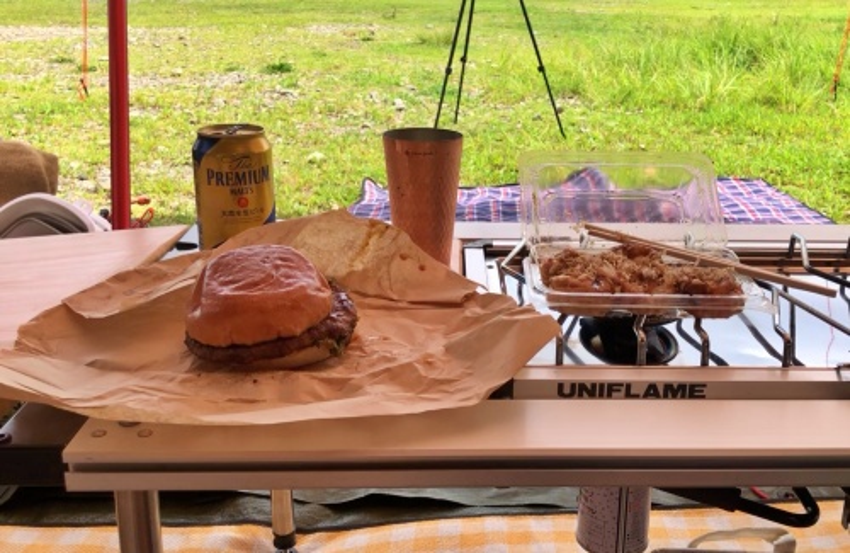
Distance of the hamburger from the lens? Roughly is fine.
36 inches
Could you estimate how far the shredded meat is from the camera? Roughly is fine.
39 inches
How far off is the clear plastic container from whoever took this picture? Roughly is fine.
46 inches
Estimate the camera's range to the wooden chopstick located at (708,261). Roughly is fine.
40 inches
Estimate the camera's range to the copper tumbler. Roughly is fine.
42 inches
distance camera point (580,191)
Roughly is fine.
46 inches
